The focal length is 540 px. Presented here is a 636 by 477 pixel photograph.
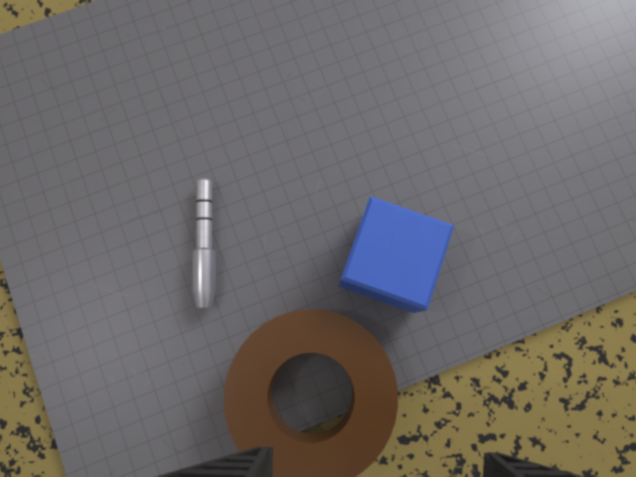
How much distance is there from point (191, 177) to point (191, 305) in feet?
0.178

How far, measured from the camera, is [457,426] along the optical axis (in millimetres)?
218

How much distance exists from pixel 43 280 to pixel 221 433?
0.096m

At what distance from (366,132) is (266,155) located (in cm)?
4.4

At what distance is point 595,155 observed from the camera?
9.18 inches

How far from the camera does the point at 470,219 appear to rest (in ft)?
0.751

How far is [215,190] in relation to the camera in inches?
9.14

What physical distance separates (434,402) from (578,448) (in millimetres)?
60

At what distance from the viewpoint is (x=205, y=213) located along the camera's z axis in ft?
0.730

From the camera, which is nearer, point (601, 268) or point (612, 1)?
point (601, 268)

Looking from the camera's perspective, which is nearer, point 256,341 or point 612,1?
point 256,341

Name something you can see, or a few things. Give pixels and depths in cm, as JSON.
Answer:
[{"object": "cube", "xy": [397, 255], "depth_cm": 19.4}, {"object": "plug", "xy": [204, 248], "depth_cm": 22.0}]

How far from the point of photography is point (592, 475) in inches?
8.42

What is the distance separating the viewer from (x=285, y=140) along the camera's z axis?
23.5 cm

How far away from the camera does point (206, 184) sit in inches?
8.84

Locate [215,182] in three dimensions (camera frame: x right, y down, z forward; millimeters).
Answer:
(-44, -24, 233)

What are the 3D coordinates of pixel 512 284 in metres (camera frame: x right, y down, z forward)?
(0.080, 0.019, 0.224)

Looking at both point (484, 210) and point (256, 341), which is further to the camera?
point (484, 210)
